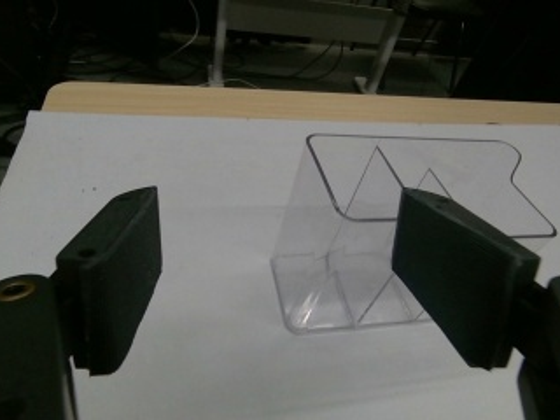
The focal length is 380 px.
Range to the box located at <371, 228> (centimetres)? Approximately 17.2 centimetres
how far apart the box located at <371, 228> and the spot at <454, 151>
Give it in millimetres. Approximately 94 millimetres
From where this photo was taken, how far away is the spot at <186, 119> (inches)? Approximately 14.5 inches
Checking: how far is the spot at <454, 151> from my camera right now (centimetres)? Approximately 22.9 centimetres
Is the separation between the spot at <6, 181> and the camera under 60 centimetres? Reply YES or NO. YES
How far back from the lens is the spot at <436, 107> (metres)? Approximately 0.528 metres
